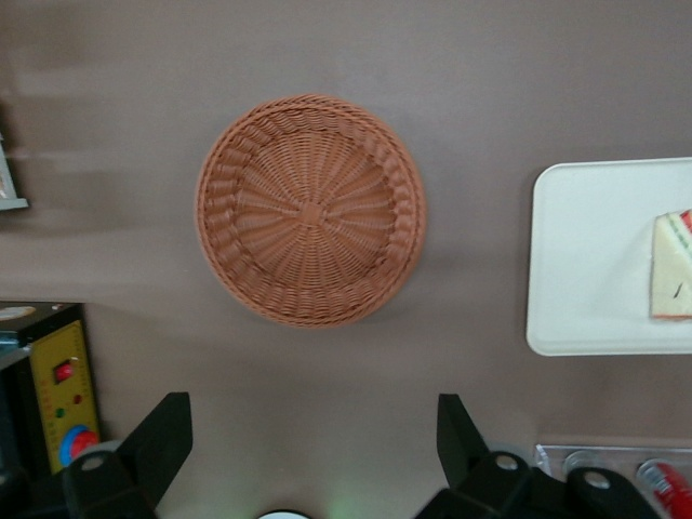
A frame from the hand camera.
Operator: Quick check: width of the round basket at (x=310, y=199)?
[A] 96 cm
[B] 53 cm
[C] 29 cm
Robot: C
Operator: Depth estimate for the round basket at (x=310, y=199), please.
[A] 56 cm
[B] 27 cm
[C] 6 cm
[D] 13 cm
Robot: A
